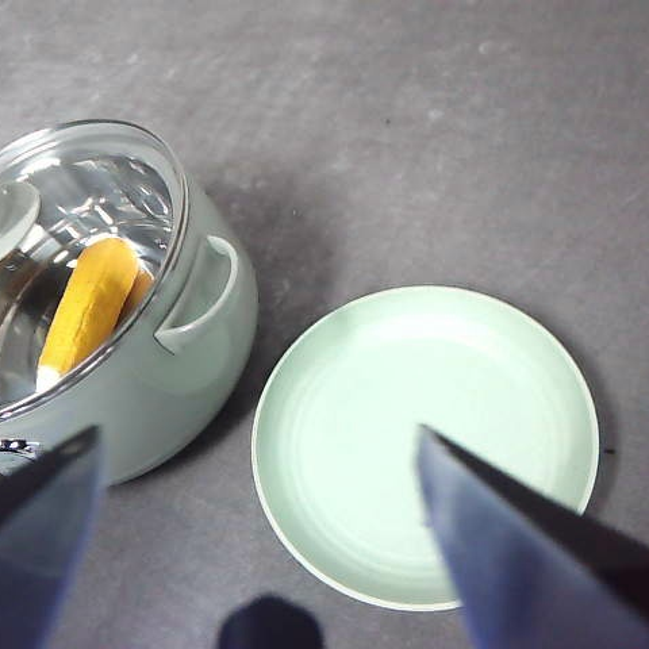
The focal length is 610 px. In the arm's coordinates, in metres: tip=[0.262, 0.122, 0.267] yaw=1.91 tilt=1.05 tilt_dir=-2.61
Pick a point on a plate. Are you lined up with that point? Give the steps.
Plate: at (392, 419)
Going straight down, the gripper lands at: (405, 646)
Offset right in the image ≈ 0.012 m (as if seen from straight overhead; perspective puts the point's pixel left of the landing spot)
Offset up in the image ≈ 0.128 m
Image right, in the arm's axes = (cos(yaw), sin(yaw)) = (cos(1.91), sin(1.91)) = (-0.333, 0.943)
Image up, in the arm's axes = (-sin(yaw), cos(yaw)) = (-0.943, -0.333)
Move = offset right × image right + offset up × image up = 0.012 × (-0.333, 0.943) + 0.128 × (-0.943, -0.333) = (-0.125, -0.031) m
Target = tip + move = (0.262, 0.122) + (-0.125, -0.031) = (0.137, 0.091) m
Distance to move = √((-0.125)² + (-0.031)²) = 0.129 m
Lined up (within 0.02 m)? 0.129 ≥ 0.02, so no
